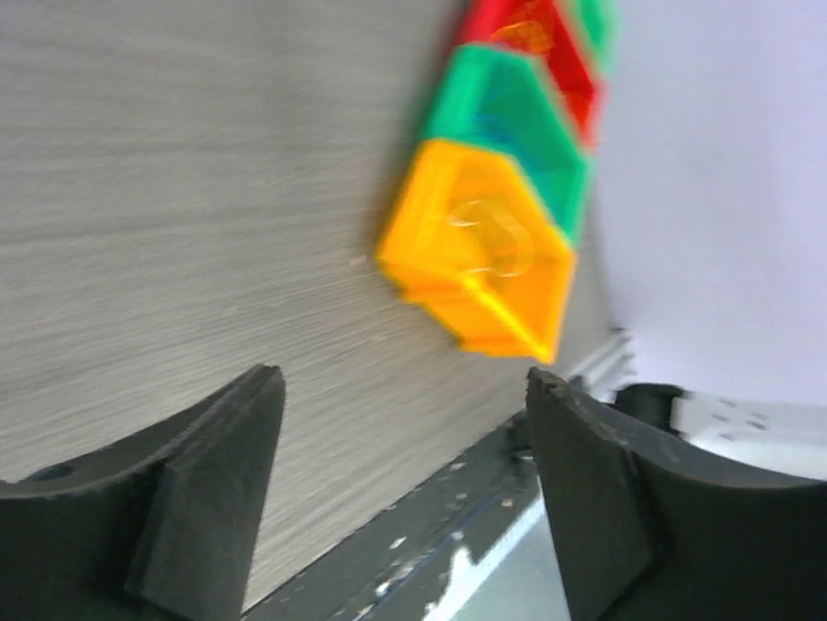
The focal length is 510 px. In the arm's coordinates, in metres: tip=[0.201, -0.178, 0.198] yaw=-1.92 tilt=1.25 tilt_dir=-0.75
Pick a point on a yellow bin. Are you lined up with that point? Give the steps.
Yellow bin: pixel (472, 249)
Where the gripper would land, going straight down: (144, 389)
Gap right in the picture ≈ 0.288 m
Gap up in the picture ≈ 0.142 m
Picture right, in the arm's axes = (cos(yaw), sin(yaw)) = (cos(-1.92), sin(-1.92)) = (-0.342, -0.940)
Picture up, in the arm's axes = (-sin(yaw), cos(yaw)) = (0.940, -0.342)
Move = gap right * picture right + gap up * picture up = 0.288 * (-0.342, -0.940) + 0.142 * (0.940, -0.342) = (0.035, -0.319) m
Target = tip + move = (0.201, -0.178) + (0.035, -0.319) = (0.236, -0.497) m
Length of the move = sqrt(0.035^2 + (-0.319)^2) = 0.321 m
Lined up (within 0.02 m)? 0.321 >= 0.02, so no
